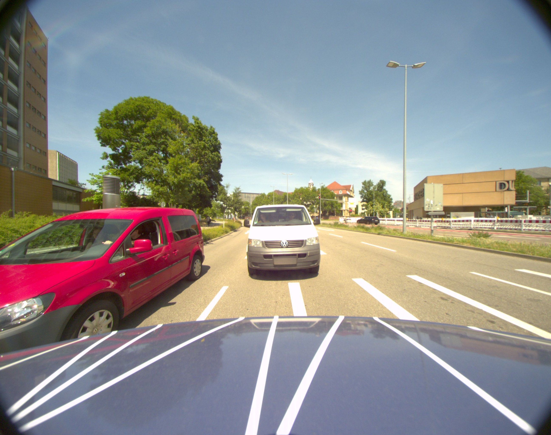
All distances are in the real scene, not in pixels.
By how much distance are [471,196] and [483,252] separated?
28439 millimetres

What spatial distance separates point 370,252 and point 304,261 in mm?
5433

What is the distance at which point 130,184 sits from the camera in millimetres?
32700

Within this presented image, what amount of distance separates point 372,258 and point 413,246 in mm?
3816

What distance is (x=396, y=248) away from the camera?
9.39m

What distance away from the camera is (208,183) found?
1318 inches

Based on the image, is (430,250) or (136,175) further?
(136,175)

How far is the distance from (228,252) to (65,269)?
7079 mm

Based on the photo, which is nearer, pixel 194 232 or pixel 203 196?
pixel 194 232

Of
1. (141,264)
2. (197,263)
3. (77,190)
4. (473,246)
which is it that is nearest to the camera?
(141,264)

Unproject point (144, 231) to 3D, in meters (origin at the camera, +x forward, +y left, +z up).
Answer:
(3.25, 2.22, -0.20)

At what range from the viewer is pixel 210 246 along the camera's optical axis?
11817 mm

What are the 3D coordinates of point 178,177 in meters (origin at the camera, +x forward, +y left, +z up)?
(9.65, 4.89, 2.13)

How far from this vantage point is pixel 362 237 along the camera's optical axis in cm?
1401

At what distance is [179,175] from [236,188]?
24.7 meters

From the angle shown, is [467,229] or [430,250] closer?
[430,250]

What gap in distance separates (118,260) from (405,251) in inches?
385

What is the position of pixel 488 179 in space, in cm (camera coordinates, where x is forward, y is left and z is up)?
(2654, -2912, 547)

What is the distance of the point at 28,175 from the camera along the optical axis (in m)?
15.4

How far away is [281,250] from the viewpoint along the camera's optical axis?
449cm

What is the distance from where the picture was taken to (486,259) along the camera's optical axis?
6.73m

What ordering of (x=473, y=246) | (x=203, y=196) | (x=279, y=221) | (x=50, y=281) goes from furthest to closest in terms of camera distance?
(x=203, y=196) → (x=473, y=246) → (x=279, y=221) → (x=50, y=281)

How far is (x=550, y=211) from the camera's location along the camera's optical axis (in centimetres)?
1823
